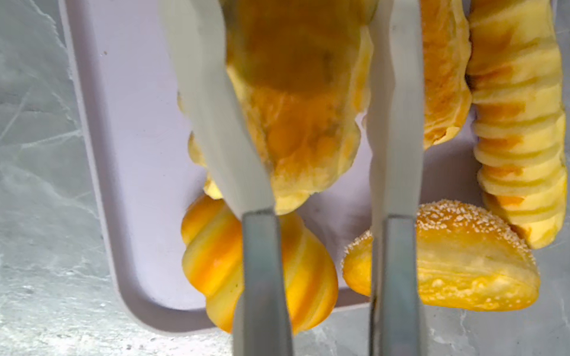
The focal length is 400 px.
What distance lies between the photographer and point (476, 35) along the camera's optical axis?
207 millimetres

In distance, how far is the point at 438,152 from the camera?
0.25 metres

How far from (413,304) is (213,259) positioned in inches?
5.59

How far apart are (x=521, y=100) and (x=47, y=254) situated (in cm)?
26.2

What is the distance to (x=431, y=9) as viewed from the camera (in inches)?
7.77

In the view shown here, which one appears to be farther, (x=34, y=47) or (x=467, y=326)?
(x=467, y=326)

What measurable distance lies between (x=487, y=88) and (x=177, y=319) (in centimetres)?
21.3

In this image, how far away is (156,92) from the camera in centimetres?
22.8

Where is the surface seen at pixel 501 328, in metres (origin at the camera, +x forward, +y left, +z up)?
(0.275, -0.165, -0.107)

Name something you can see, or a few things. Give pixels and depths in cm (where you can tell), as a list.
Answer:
- tray [121,129]: 22.8 cm
- long brown loaf [294,38]

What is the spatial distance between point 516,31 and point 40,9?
0.23 meters

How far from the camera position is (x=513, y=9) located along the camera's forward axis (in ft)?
0.60

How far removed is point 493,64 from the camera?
0.644 feet

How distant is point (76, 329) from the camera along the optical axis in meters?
0.24

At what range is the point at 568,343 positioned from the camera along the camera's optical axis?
285 millimetres

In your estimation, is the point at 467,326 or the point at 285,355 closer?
the point at 285,355

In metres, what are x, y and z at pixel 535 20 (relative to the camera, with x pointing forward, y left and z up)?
(0.181, -0.117, 0.068)

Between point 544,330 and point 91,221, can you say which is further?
point 544,330
